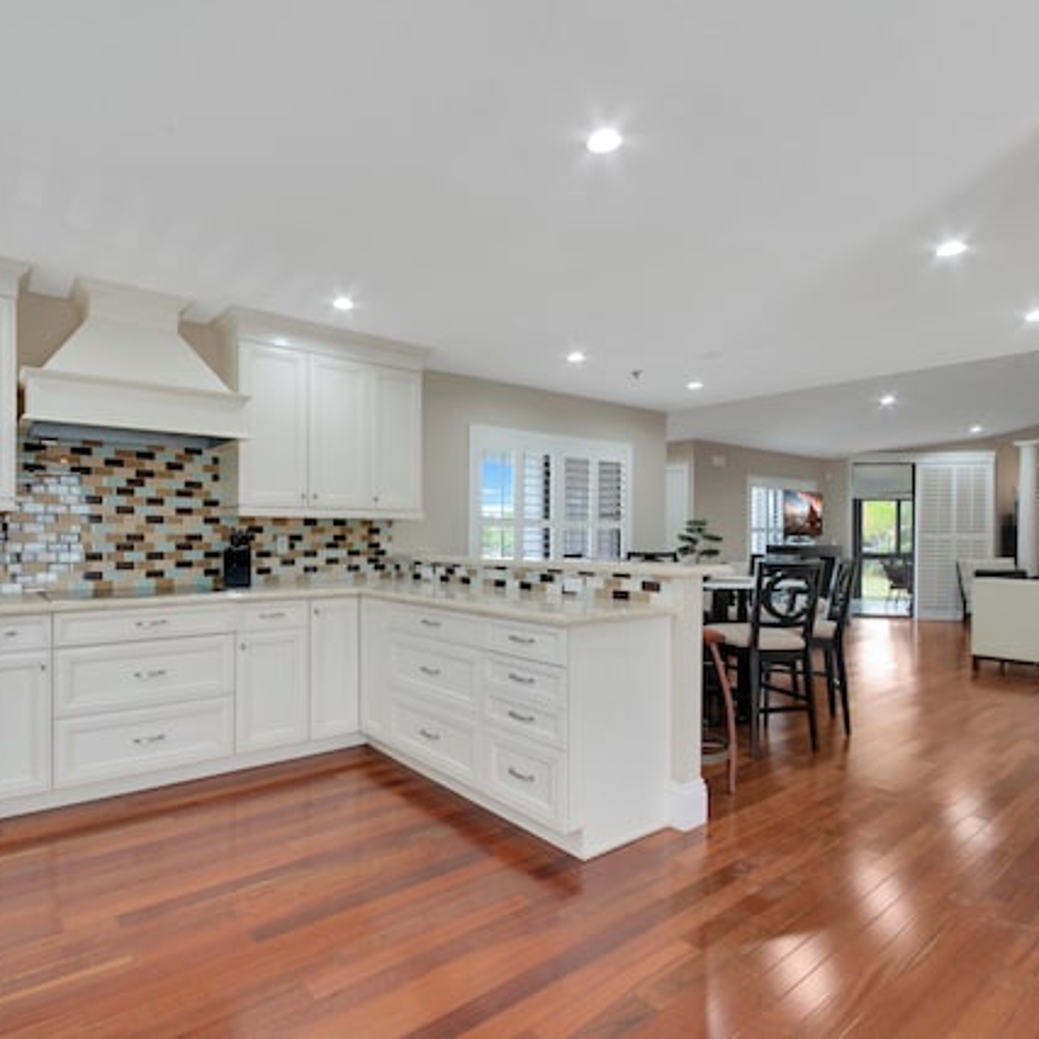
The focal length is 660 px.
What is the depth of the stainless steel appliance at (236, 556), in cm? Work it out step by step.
Edge pixels: (238, 530), (236, 589)
Physical span ~ 31.7 cm
Apparent span = sqrt((238 - 236)**2 + (589 - 530)**2) = 59 px
Depth = focal length * physical span / apparent span = 660 * 31.7 / 59 = 354.6 cm
